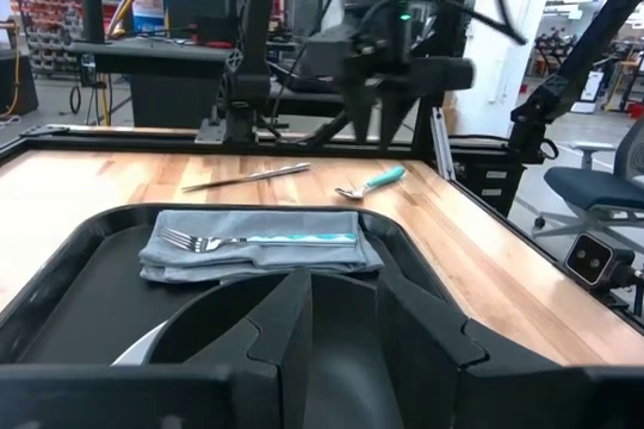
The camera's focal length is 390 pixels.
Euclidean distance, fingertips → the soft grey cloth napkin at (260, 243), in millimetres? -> about 300 millimetres
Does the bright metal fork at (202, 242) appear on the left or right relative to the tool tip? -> left
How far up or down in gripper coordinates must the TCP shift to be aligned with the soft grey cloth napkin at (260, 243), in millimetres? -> 107 millimetres down
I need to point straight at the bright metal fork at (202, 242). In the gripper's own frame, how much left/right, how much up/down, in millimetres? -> 125 millimetres left, 108 millimetres down
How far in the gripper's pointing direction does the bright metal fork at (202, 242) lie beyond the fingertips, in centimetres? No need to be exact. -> about 28 centimetres
